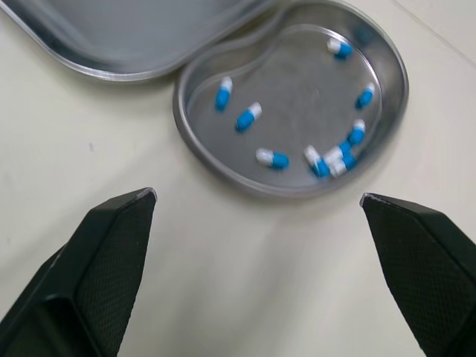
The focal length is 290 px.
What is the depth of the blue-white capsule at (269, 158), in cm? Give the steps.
Actual size ≈ 2.0 cm
Edges: (256, 155), (288, 163)
Size in pixels = √((288 − 256)² + (163 − 155)²) = 33 px
Distance = focal length × actual size / size in pixels = 290 × 2.0 / 33 = 17.6 cm
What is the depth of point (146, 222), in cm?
9.2
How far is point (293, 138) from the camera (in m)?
0.19
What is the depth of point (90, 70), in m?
0.15
